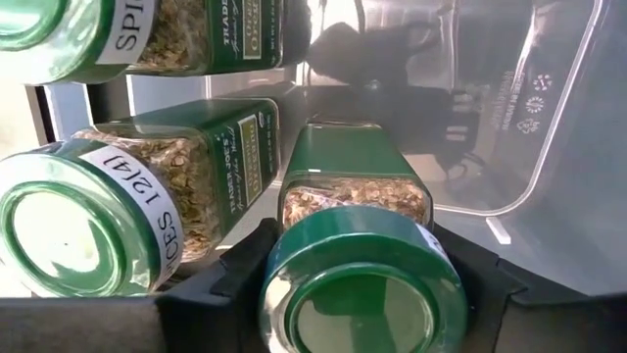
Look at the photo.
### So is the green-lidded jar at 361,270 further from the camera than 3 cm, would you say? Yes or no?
Yes.

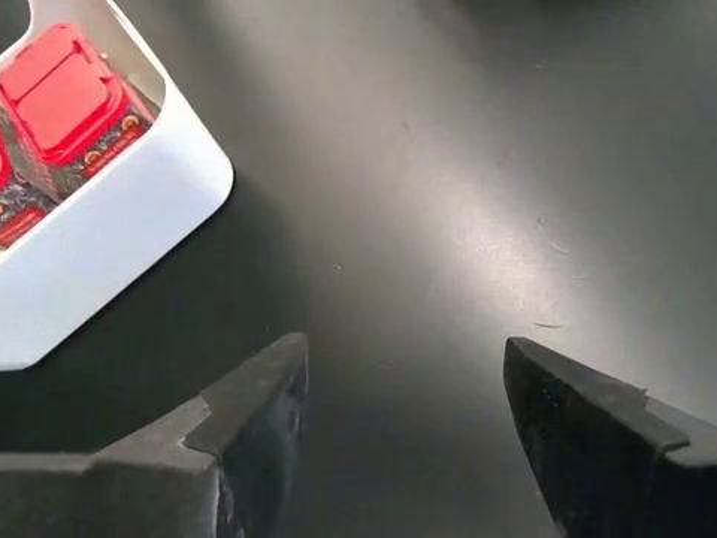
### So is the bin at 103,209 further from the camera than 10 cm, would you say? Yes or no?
Yes.

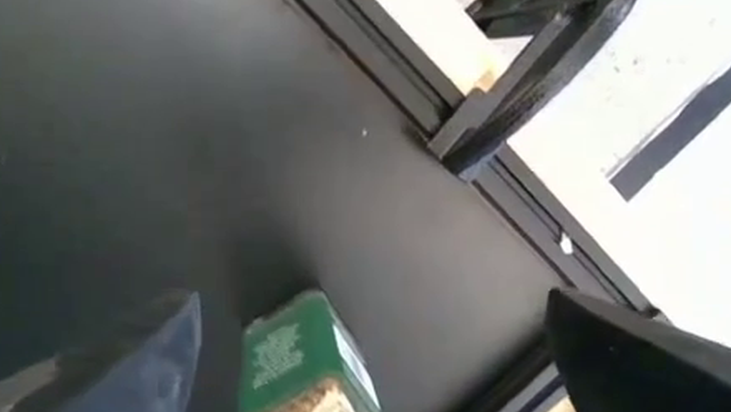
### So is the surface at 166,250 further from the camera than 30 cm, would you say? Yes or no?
No.

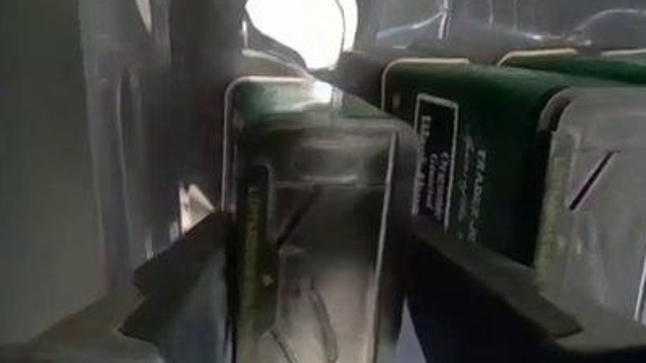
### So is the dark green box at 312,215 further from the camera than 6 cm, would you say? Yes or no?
Yes.

